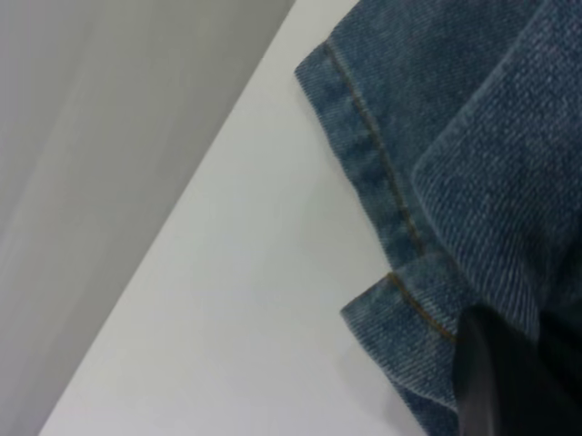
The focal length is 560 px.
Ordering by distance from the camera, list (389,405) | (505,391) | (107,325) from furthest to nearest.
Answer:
(107,325) > (389,405) > (505,391)

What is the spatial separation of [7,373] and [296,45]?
0.814ft

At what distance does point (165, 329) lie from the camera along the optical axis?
25.0 centimetres

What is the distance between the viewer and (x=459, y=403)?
4.74 inches

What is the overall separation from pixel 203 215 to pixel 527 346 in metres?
0.162

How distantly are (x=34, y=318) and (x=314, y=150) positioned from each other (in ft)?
0.644

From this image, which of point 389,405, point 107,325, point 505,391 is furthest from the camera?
point 107,325

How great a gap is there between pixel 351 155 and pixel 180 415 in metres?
0.137

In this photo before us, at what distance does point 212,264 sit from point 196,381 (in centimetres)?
5.1

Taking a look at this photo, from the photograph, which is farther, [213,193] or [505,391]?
[213,193]

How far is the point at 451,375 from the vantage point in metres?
0.131

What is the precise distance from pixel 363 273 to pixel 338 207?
0.027 m

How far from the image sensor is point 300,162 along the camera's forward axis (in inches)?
8.60

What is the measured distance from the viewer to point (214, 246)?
23.9 centimetres

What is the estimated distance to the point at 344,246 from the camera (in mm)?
207

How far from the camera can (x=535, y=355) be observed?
10.3 centimetres

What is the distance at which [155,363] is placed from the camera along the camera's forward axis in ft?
0.830

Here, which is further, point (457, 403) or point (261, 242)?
point (261, 242)

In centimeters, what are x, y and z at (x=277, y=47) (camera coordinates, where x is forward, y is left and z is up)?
(22.5, 0.8, 7.1)

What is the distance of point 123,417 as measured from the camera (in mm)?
261

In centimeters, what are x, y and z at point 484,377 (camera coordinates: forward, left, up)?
(9.9, -3.3, -2.7)

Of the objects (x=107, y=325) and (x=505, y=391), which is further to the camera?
(x=107, y=325)

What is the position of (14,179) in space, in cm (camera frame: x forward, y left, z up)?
(30.3, 15.2, 2.5)
